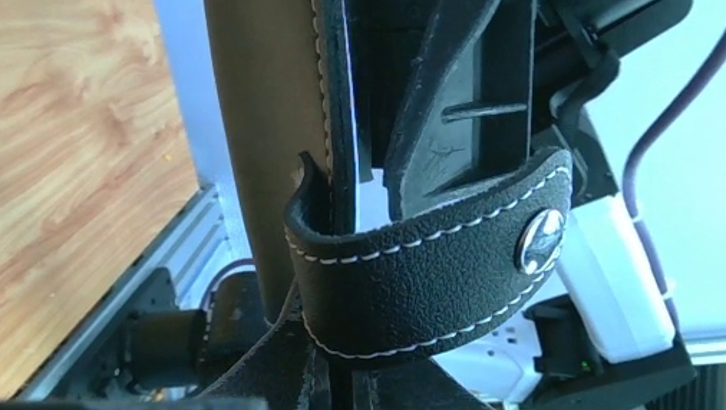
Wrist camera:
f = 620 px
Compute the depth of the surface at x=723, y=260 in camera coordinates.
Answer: The depth is 78.5cm.
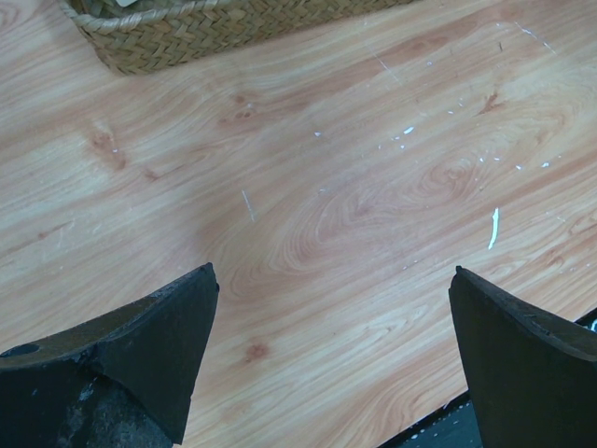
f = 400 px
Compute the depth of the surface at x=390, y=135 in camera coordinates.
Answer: The depth is 29.8cm.
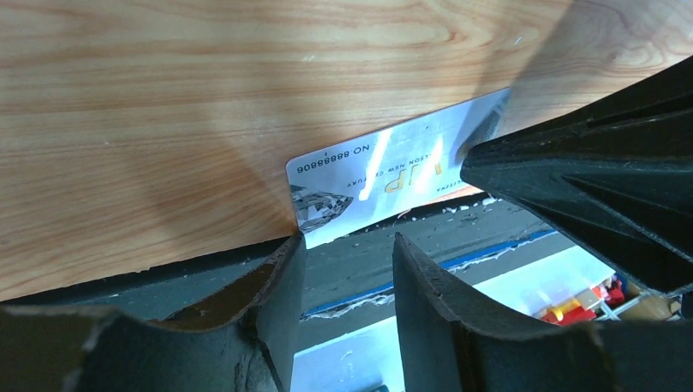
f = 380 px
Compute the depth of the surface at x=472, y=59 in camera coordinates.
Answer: The depth is 11.4cm.
